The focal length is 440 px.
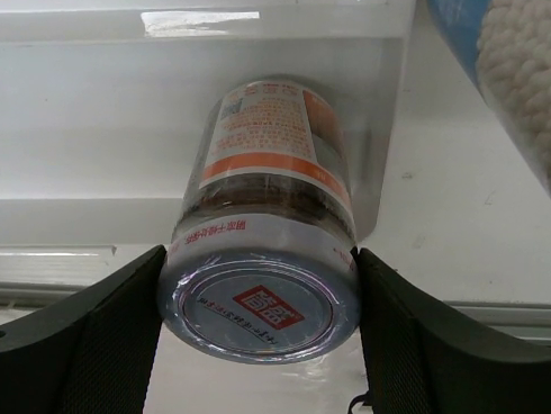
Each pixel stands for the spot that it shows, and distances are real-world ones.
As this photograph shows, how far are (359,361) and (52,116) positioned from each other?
0.278 metres

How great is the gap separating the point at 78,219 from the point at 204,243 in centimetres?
15.2

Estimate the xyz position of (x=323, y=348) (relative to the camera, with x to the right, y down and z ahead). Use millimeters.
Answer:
(14, 42, 131)

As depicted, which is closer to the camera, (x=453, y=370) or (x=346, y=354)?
(x=453, y=370)

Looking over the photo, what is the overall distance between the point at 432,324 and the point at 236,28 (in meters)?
0.145

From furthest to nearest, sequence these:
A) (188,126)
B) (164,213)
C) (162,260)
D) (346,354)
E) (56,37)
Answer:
(346,354) > (164,213) > (188,126) > (56,37) > (162,260)

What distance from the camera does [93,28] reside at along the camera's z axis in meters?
0.183

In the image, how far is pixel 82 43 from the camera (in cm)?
18.8

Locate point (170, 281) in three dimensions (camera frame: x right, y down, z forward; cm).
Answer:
(-2.8, 2.0, 11.7)

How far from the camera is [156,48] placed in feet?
0.621

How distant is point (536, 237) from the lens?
261mm

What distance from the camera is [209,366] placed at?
14.27 inches

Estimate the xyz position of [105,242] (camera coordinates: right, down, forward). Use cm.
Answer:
(-8.6, 1.8, 22.4)

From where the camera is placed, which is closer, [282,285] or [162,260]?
[282,285]

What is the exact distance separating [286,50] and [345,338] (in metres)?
0.122

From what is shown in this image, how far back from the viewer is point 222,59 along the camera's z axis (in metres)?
0.191

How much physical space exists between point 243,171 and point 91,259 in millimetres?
195

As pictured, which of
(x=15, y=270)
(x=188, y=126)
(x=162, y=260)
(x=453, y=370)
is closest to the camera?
(x=453, y=370)

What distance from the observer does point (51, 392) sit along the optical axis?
0.073 meters

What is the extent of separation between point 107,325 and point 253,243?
38mm

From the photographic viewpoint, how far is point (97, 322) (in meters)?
0.091

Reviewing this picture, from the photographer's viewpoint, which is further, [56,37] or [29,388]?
[56,37]

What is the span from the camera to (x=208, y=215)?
4.78 inches
